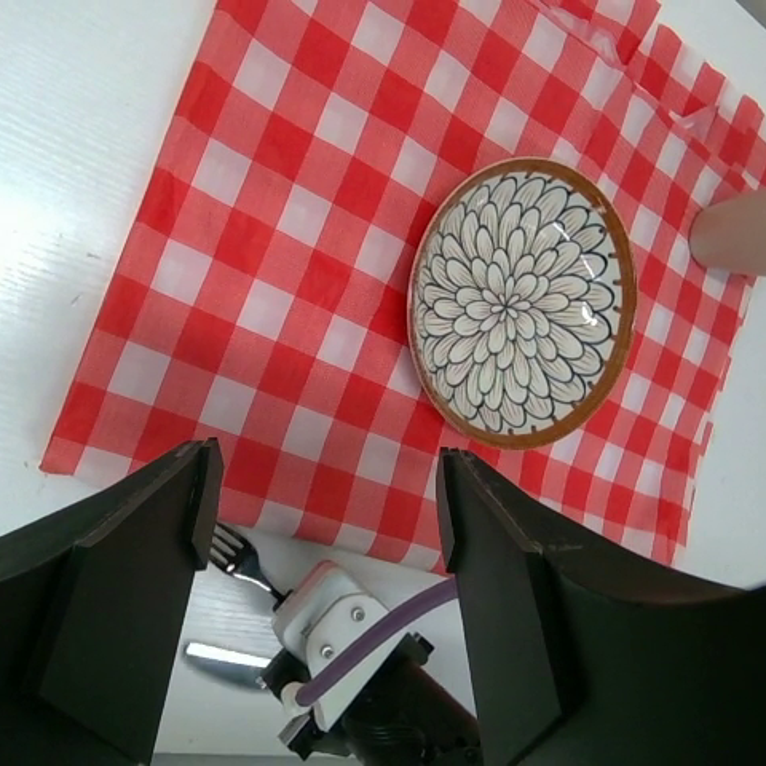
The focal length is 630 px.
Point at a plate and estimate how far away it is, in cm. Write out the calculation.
Location: (521, 299)
Opposite edges: (502, 446), (541, 160)
Size in the image = √((541 - 502)² + (446 - 160)²) = 289 px
Actual size ≈ 20.2 cm
Distance = focal length × actual size / size in the image = 630 × 20.2 / 289 = 44.0 cm
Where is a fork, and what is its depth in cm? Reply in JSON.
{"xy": [233, 554], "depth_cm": 40.7}
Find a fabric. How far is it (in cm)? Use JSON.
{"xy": [329, 120], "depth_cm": 39.5}
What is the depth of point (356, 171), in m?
0.406
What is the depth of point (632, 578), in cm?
7.3
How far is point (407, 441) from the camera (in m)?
0.450
